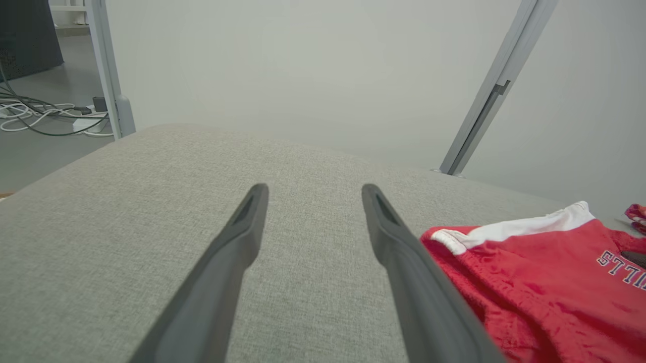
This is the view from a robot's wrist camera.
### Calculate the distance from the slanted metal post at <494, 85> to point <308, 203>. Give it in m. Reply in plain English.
Roughly 0.597 m.

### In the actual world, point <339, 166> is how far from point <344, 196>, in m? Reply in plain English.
I'd say 0.075 m.

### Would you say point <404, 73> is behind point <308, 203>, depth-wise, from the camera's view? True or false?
True

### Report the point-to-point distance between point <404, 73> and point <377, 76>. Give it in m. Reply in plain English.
0.064 m

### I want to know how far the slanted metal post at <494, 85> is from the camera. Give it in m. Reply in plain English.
The depth is 0.595 m.

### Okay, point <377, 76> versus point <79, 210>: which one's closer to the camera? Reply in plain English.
Point <79, 210> is closest.

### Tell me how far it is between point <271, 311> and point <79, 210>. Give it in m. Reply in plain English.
Just about 0.201 m.

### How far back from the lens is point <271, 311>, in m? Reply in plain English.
I'd say 0.164 m.

